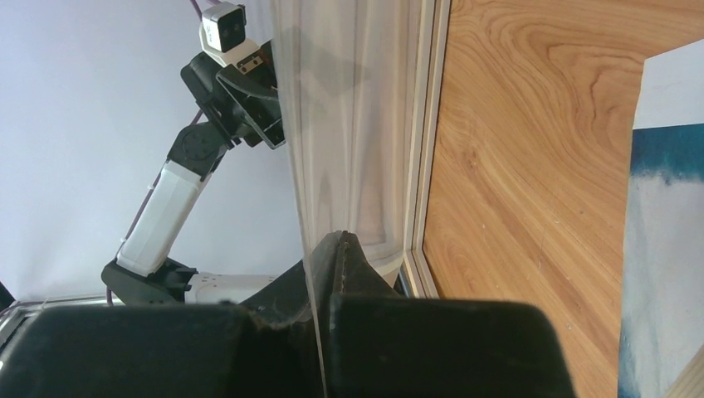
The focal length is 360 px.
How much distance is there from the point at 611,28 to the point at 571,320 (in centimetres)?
14.4

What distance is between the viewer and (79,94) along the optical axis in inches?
26.17

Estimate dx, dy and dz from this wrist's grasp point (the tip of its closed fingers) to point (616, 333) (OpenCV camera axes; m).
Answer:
(0.129, 0.045, 0.012)

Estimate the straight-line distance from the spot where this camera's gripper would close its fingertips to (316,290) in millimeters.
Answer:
66

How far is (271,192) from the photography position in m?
0.831

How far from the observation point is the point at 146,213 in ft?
1.646

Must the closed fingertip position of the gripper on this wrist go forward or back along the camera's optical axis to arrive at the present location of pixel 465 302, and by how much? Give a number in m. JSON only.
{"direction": "back", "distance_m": 0.116}

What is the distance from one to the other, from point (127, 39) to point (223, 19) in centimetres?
35.5

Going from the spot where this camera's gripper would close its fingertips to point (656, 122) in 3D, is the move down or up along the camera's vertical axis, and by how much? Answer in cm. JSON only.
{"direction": "up", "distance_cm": 4.6}

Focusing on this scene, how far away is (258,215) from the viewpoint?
0.861 metres

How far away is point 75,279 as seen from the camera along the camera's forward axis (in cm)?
90.7

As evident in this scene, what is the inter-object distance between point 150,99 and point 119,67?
0.072m

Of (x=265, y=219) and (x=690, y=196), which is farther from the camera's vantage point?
(x=265, y=219)

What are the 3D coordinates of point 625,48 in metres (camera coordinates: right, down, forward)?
(0.115, -0.062, 0.146)

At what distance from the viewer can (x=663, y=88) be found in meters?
0.127

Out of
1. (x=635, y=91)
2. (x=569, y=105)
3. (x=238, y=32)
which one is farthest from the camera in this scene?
(x=238, y=32)

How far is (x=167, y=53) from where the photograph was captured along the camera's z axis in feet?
2.108

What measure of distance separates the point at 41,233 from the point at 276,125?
2.551ft

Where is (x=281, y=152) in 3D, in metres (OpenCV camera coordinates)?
(-0.146, -0.098, 0.776)

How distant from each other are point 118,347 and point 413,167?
39.1 cm

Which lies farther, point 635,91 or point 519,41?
point 519,41

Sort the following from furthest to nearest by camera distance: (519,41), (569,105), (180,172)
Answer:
(180,172)
(519,41)
(569,105)

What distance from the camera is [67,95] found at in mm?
662

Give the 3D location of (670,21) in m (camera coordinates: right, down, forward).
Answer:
(0.116, -0.064, 0.128)

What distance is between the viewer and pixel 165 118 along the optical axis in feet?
2.317

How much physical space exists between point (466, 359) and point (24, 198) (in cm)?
102.8

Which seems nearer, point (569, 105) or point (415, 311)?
point (415, 311)
